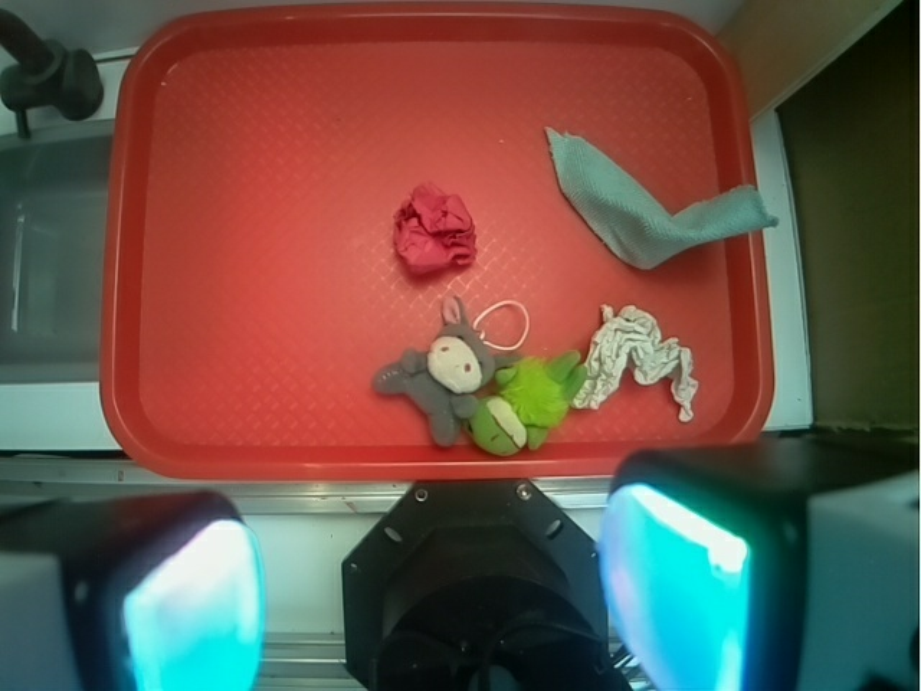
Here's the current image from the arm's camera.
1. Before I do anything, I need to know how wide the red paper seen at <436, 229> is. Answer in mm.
46 mm
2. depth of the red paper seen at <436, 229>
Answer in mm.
261 mm
